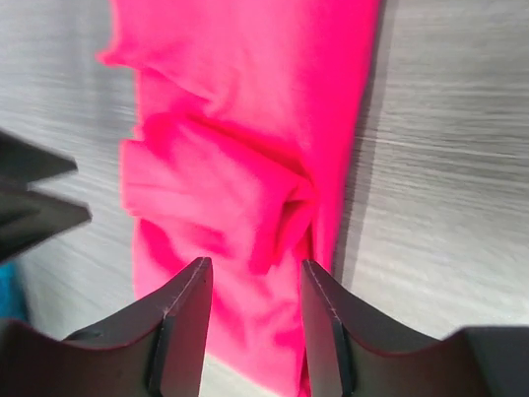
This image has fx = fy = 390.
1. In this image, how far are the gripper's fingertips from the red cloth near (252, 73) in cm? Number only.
12
